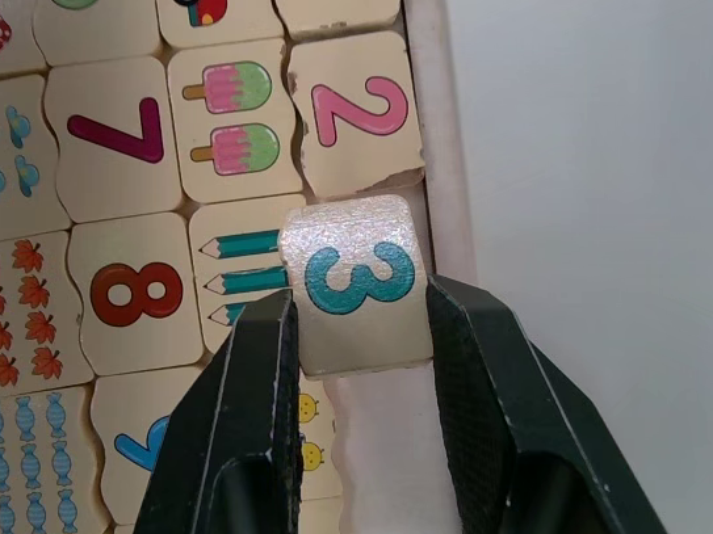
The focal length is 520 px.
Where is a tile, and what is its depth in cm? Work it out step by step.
Position in the image: (351, 87)
Edge pixels: (343, 39), (367, 189)
Apparent size = sqrt((367 - 343)^2 + (189 - 39)^2) = 152 px
Actual size: about 3.5 cm
Distance = focal length * actual size / apparent size = 520 * 3.5 / 152 = 12.0 cm
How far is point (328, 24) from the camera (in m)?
0.12
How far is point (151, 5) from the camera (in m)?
0.12
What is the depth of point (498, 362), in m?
0.07
